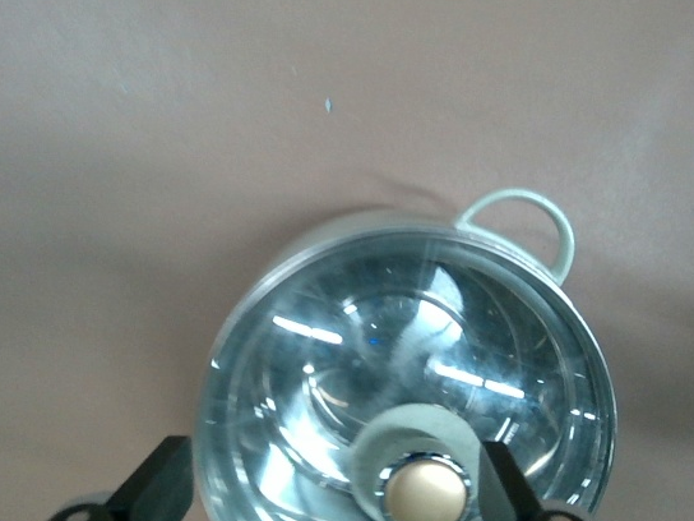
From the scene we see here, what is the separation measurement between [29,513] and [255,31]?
44.6 cm

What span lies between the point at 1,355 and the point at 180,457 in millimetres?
359

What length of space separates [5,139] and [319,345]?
11.29 inches

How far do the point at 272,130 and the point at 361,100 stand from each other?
0.239 feet

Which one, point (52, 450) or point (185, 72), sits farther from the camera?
point (52, 450)

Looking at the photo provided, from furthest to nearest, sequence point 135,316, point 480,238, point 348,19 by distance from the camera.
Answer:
point 135,316 → point 348,19 → point 480,238

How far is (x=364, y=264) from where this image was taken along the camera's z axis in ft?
0.924

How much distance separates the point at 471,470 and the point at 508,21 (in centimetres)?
32.5

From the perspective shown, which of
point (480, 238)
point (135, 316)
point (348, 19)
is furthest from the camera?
point (135, 316)

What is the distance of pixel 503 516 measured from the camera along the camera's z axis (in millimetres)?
119

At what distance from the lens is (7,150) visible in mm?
391

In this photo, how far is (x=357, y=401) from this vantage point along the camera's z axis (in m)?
0.389

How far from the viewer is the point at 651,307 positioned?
0.407m

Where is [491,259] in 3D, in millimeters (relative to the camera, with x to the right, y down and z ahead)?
(79, 0, 268)

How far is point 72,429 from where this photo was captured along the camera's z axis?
420mm

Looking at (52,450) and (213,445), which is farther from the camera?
(52,450)

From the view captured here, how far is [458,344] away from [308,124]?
0.208 meters

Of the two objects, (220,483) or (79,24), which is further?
(79,24)

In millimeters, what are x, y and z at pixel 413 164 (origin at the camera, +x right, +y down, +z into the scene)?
(53, -76, 392)

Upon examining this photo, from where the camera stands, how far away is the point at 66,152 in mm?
391

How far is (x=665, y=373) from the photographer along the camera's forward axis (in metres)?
0.414

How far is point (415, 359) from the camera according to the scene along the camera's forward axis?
389mm

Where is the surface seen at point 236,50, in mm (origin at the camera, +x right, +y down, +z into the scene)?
(-83, -158, 381)
